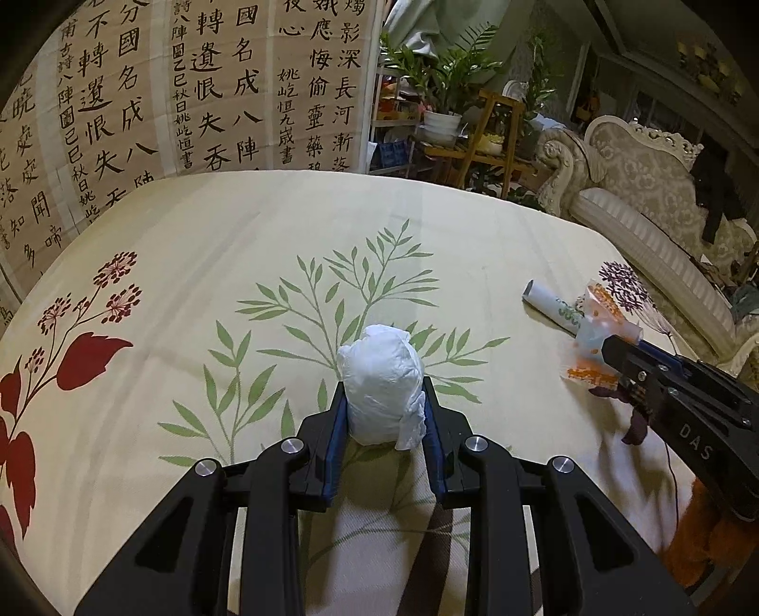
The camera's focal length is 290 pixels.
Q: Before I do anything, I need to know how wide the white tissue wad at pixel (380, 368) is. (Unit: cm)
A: Edge to edge, the white tissue wad at pixel (380, 368) spans 2.8 centimetres.
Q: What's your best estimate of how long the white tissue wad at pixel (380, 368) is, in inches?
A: The maximum extent of the white tissue wad at pixel (380, 368) is roughly 1.8 inches.
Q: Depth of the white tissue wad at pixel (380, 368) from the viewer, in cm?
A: Measured from the camera, the white tissue wad at pixel (380, 368) is 10.2 centimetres away.
